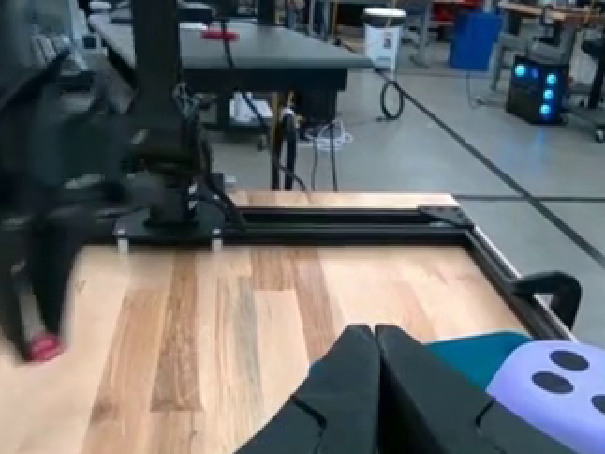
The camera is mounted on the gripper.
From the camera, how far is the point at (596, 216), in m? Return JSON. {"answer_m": 3.133}
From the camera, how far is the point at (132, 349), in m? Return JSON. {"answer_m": 0.539}
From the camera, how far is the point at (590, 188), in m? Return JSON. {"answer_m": 3.519}
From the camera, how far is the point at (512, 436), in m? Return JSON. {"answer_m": 0.065}
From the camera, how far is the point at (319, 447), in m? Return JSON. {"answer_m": 0.062}
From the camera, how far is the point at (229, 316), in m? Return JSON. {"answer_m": 0.595}
